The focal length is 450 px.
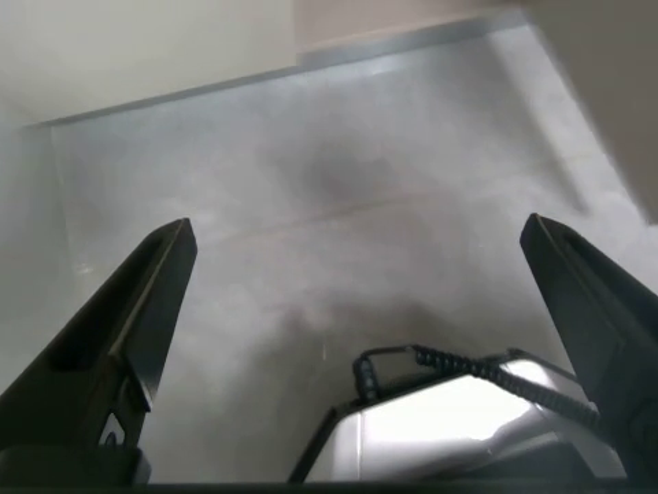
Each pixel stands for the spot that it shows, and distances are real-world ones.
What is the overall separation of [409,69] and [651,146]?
0.422 m

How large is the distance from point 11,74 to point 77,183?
0.239 metres

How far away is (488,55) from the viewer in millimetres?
834

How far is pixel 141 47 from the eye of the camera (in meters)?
0.544

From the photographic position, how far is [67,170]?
73.6 cm

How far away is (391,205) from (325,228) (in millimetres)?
123

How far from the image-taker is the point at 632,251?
775mm

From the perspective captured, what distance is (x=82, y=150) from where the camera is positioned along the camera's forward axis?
745 millimetres

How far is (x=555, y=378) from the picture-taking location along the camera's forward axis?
0.490 metres

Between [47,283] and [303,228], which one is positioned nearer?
[47,283]

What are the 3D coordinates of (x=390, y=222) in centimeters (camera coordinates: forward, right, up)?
(76.7, 10.5, 4.1)

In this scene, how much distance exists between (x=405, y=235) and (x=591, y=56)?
37.3 centimetres

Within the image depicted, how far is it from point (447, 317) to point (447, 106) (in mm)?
384

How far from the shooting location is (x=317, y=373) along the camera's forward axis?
0.725m

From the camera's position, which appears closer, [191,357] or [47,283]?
[47,283]

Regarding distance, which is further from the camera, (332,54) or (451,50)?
(451,50)

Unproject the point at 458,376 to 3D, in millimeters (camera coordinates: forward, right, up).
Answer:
(480, 142, -143)

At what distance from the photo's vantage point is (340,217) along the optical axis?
76.5 centimetres

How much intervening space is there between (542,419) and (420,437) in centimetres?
13.7

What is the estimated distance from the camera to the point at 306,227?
75.9 cm

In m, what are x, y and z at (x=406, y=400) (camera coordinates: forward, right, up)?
(0.479, 0.084, -0.168)
